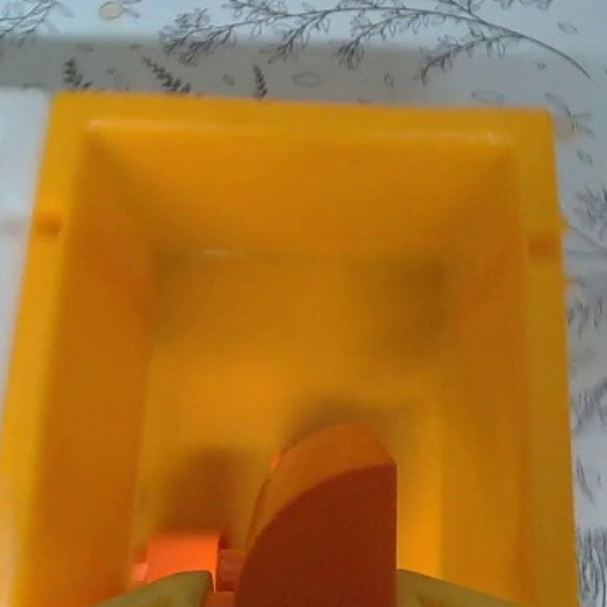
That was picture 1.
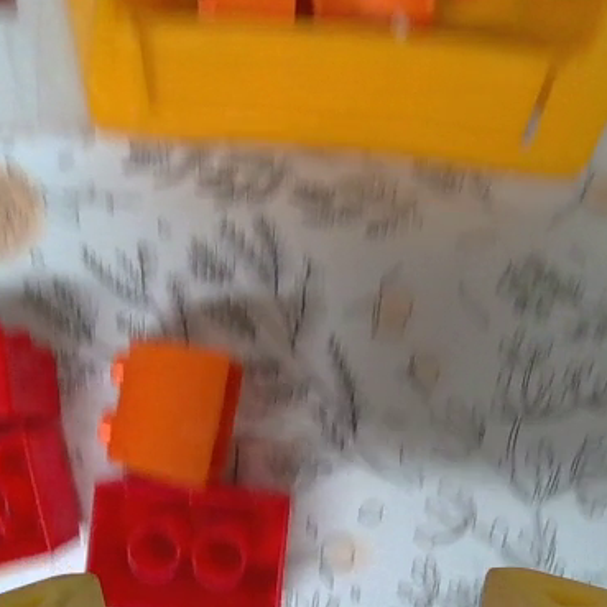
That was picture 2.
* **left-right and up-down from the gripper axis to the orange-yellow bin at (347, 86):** 1.4 centimeters to the right, then 6.6 centimeters up
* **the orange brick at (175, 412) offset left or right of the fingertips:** 2.7 centimeters to the left
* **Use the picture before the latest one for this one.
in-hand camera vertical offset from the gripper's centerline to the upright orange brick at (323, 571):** 1.9 centimeters up
